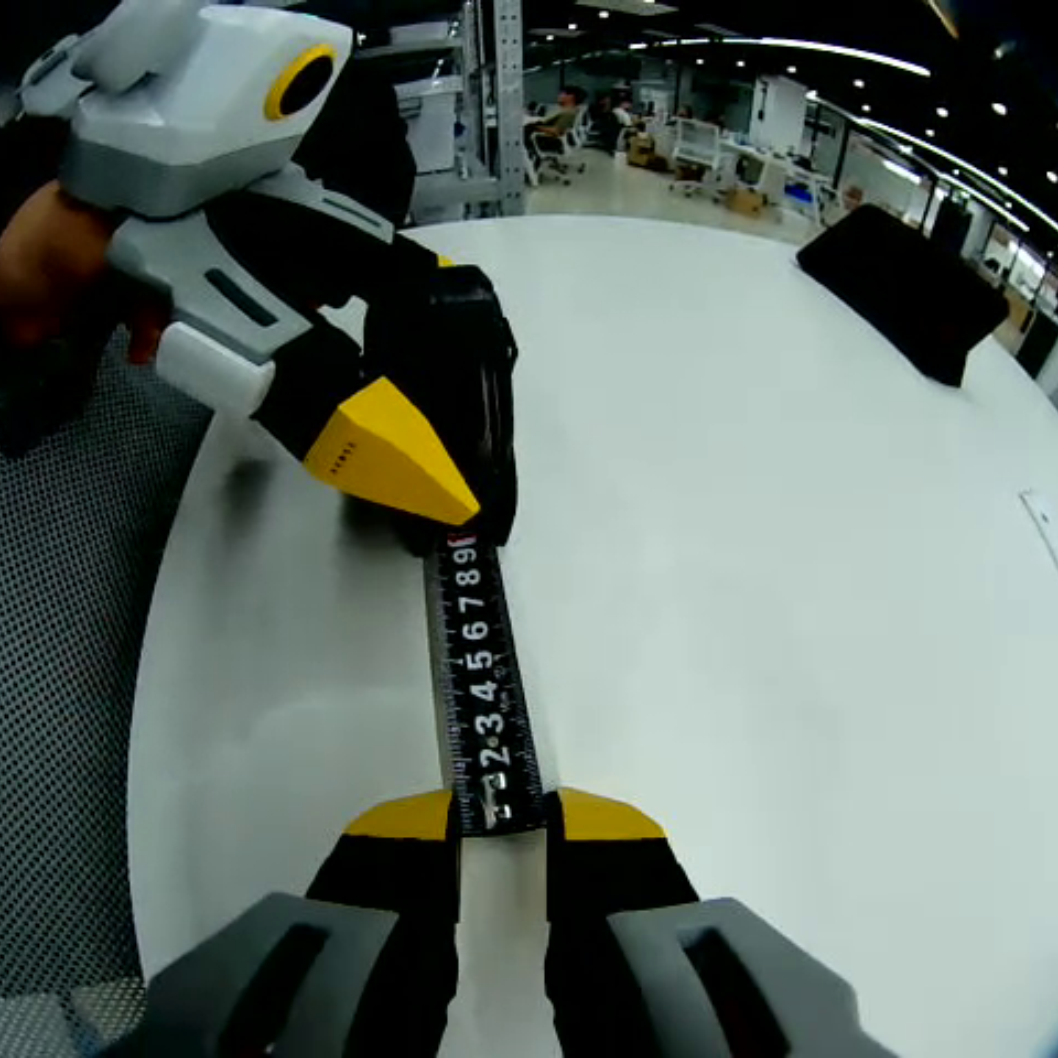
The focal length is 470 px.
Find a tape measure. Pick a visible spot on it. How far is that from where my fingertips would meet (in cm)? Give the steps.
Where the fingertips would meet: pixel (518, 771), depth: about 12.5 cm
Tape measure: pixel (497, 792), depth: about 10.6 cm
Forward = object depth - fingertip depth = 10.6 - 12.5 = -1.9 cm
Right of the fingertips: about -0.6 cm
Down from the fingertips: about -0.4 cm
Distance = sqrt(forward^2 + right^2 + down^2) = sqrt((-1.9)^2 + (-0.6)^2 + (-0.4)^2) = 2.0 cm
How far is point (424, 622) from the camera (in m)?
0.161
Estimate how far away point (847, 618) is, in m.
0.153
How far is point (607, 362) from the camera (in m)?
0.238
